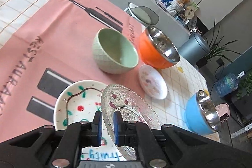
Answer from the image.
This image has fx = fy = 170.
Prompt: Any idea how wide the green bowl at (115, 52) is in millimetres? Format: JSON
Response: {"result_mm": 85}

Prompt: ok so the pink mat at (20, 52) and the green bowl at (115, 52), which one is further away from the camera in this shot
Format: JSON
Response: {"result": "green bowl"}

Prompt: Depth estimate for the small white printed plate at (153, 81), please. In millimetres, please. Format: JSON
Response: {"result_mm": 404}

